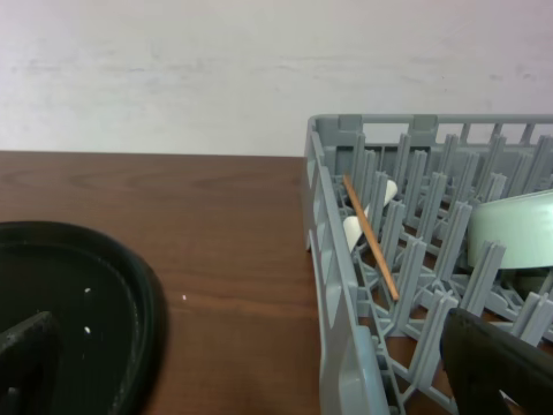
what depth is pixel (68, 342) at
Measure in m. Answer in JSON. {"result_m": 0.083}
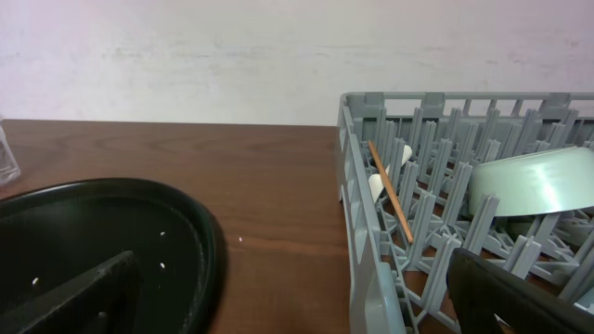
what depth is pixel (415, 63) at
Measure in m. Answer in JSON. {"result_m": 0.544}
